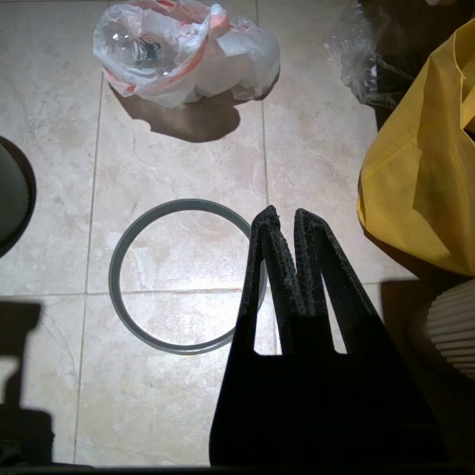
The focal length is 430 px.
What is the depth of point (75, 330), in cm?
66.9
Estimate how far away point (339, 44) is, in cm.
83.8
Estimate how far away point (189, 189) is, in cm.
74.7
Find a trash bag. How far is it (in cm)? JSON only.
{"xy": [182, 51], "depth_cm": 57.7}
